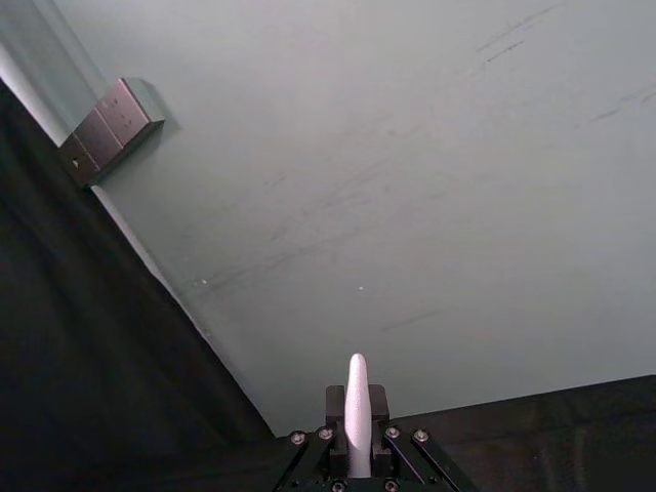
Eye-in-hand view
What's the camera depth reading for the spot at [65, 194]? [m]
0.815
What's the camera depth reading for the spot at [248, 75]? [m]
0.643
What's the camera depth reading for the spot at [353, 174]? [m]
0.648
What's the camera depth reading for the spot at [87, 197]? [m]
0.836
What's the camera depth reading for the spot at [557, 154]? [m]
0.534
What's the camera depth reading for the spot at [609, 75]? [m]
0.482
